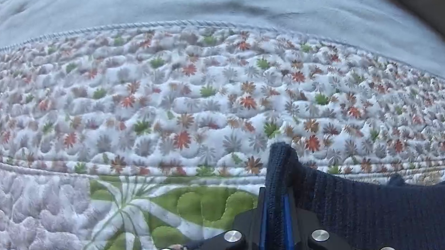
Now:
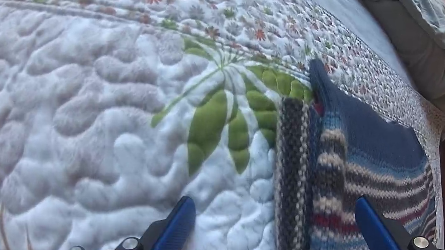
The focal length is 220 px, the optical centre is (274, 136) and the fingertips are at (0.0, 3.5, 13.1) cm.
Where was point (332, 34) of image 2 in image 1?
[334, 77]
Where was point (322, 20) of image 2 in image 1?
[317, 60]
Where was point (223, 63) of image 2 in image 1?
[125, 202]
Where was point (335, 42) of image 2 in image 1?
[339, 88]
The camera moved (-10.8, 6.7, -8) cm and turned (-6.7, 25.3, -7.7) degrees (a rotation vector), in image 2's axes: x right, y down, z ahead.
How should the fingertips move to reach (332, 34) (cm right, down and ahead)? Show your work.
Same point in image 1: (334, 77)
Lens distortion: significant, but it mostly cancels in the depth
Without the rotation = (334, 77) rotated by (6.7, -25.3, 7.7) degrees = (245, 52)
Disparity in x = 245 - 332 = -87 px
Pixels from centre = 245 - 274 = -29 px
Depth = (focal length * move right - pixels from centre * move ahead) / disparity = (220 * (-10.8) - (-29) * (-8)) / (-87) = (-2376 - 232) / (-87) = -2608 / (-87) = 30.0 cm
Right of the camera ~ 8.7 cm
Down from the camera ~ -15.4 cm
Offset = (right, down, depth) - fingertips = (8.7, -15.4, 30.0) - (0.0, 3.5, 13.1) = (8.7, -18.9, 16.9) cm
Would the fingertips close on that exact spot? no
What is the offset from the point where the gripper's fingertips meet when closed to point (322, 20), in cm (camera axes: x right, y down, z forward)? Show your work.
Same point in image 1: (317, 60)
Lens distortion: significant, but it mostly cancels in the depth
Without the rotation = (317, 60) rotated by (6.7, -25.3, 7.7) degrees = (230, 30)
Disparity in x = 230 - 322 = -92 px
Pixels from centre = 230 - 274 = -44 px
Depth = (focal length * move right - pixels from centre * move ahead) / disparity = (220 * (-10.8) - (-44) * (-8)) / (-92) = (-2376 - 352) / (-92) = -2728 / (-92) = 29.7 cm
Right of the camera ~ 7.3 cm
Down from the camera ~ -17.7 cm
Offset = (right, down, depth) - fingertips = (7.3, -17.7, 29.7) - (0.0, 3.5, 13.1) = (7.3, -21.2, 16.6) cm
Would the fingertips close on that exact spot? no
